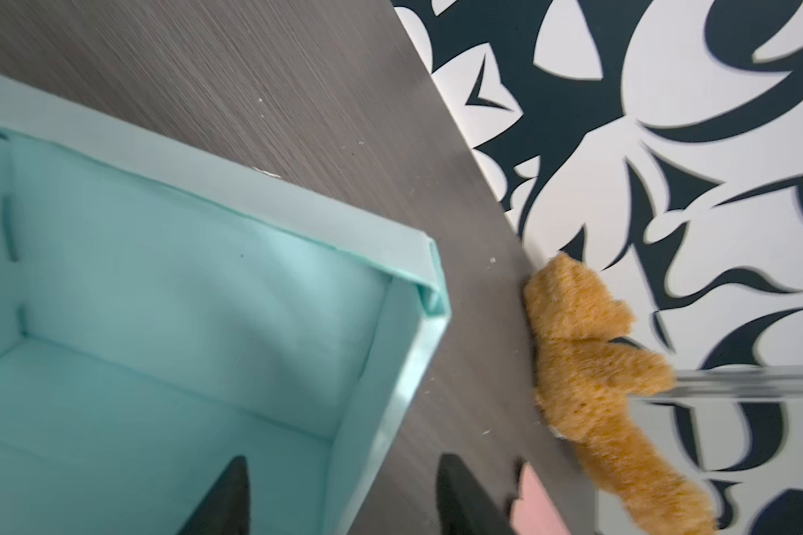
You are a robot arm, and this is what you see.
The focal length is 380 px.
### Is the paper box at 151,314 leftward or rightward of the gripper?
left

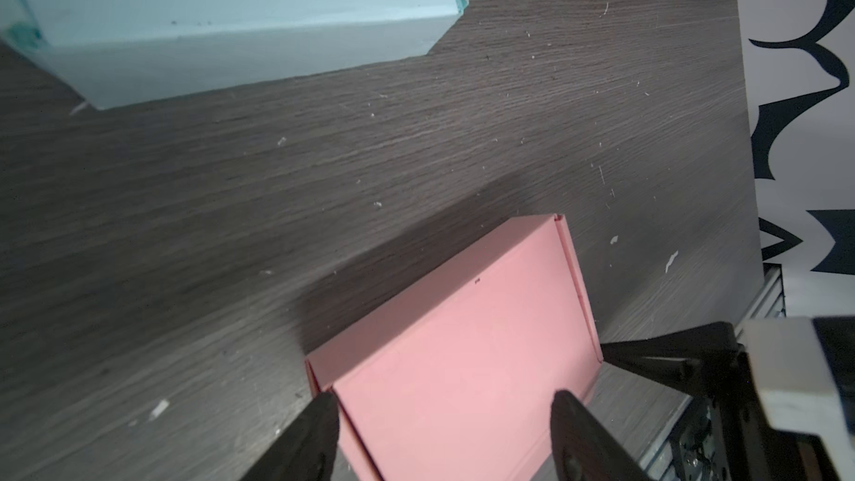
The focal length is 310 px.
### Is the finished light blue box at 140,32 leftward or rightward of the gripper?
left

